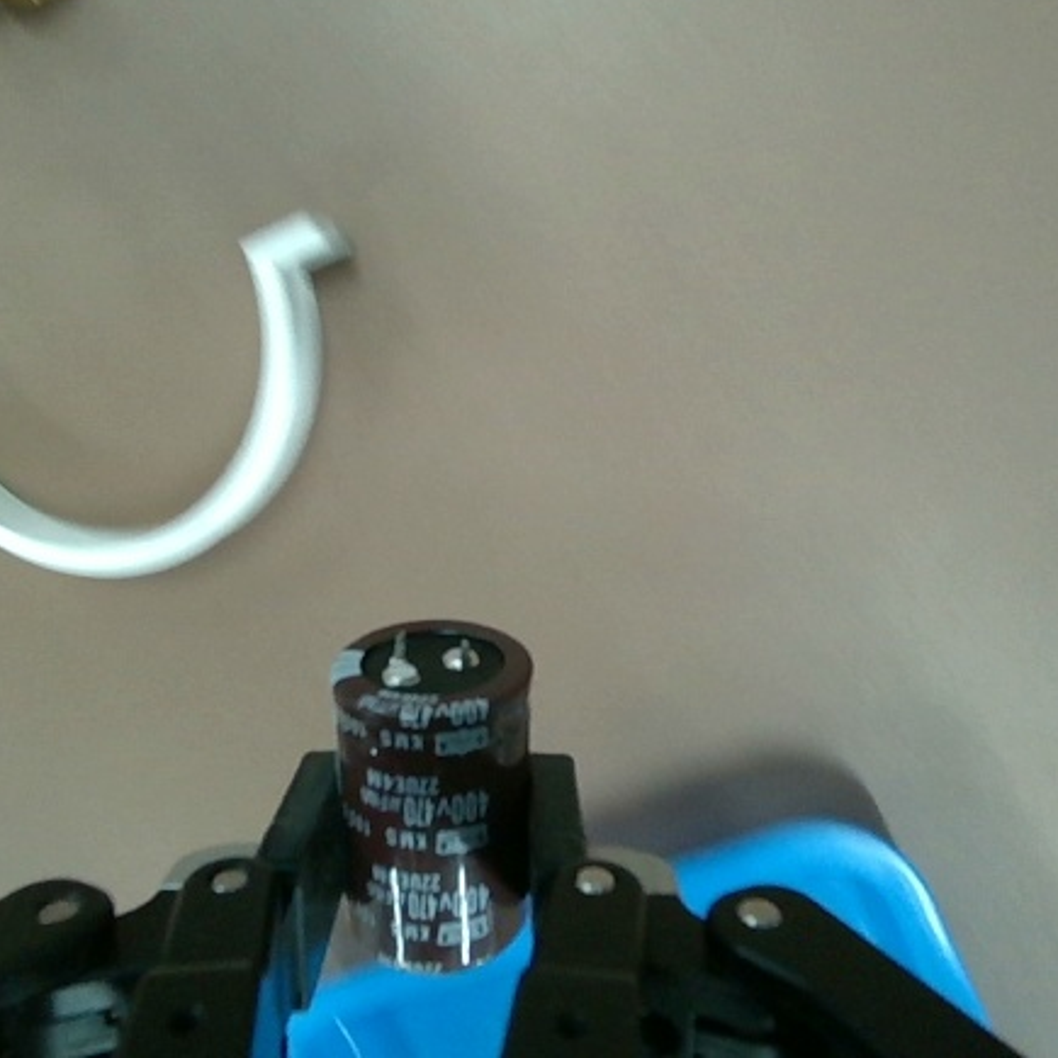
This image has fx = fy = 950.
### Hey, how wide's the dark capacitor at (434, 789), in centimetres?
Edge to edge, the dark capacitor at (434, 789) spans 2.9 centimetres.

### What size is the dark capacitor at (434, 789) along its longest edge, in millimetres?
The true length of the dark capacitor at (434, 789), not its pixel size, is 53 millimetres.

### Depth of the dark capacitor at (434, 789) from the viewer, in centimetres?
The dark capacitor at (434, 789) appears at a camera distance of 13.6 centimetres.

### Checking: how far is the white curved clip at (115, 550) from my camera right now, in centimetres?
The distance between the lens and the white curved clip at (115, 550) is 33.9 centimetres.

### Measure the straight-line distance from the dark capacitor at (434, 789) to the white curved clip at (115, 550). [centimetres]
A straight line from the dark capacitor at (434, 789) to the white curved clip at (115, 550) would be 24.1 centimetres long.

